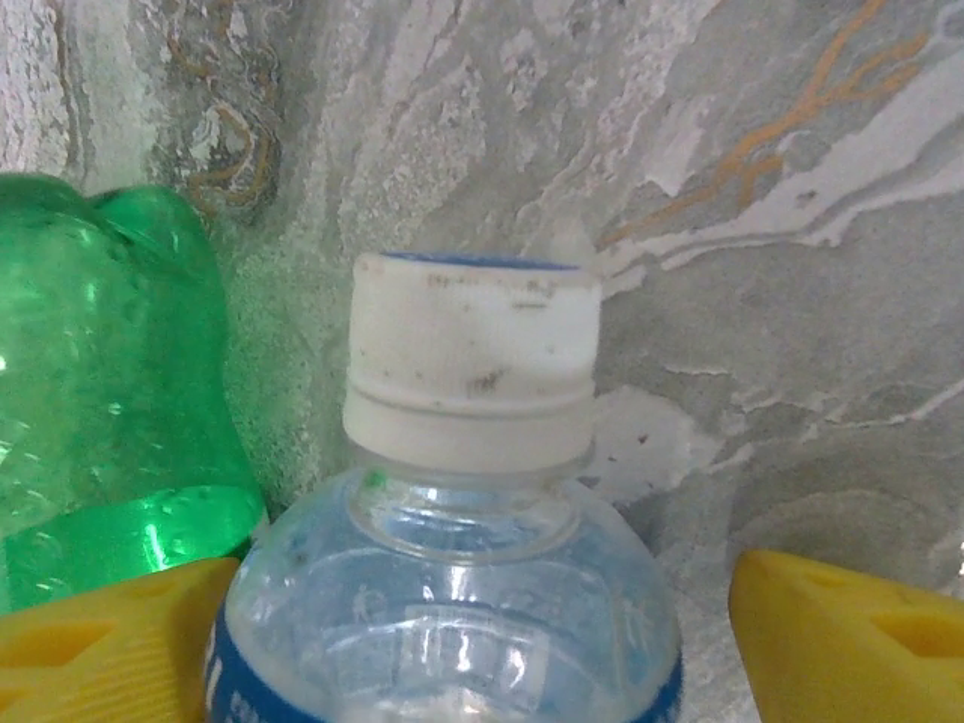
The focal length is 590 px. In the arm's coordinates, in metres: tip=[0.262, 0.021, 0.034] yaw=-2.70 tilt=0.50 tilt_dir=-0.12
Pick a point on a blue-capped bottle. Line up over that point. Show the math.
Blue-capped bottle: pixel (454, 580)
Where the gripper would land: (533, 532)
Error right in the image ≈ 0.006 m (as if seen from straight overhead; perspective puts the point's pixel left of the landing spot)
Error up in the image ≈ 0.015 m (as if seen from straight overhead; perspective puts the point's pixel below the landing spot)
Image right, in the arm's axes = (cos(yaw), sin(yaw)) = (cos(-2.70), sin(-2.70)) = (-0.904, -0.427)
Image up, in the arm's axes = (-sin(yaw), cos(yaw)) = (0.427, -0.904)
Move = error right × image right + error up × image up = 0.006 × (-0.904, -0.427) + 0.015 × (0.427, -0.904) = (0.001, -0.016) m
Target = tip + move = (0.262, 0.021) + (0.001, -0.016) = (0.263, 0.005) m
Distance to move = √(0.001² + (-0.016)²) = 0.016 m
Already lined up (within 0.02 m)? 0.016 < 0.02, so yes
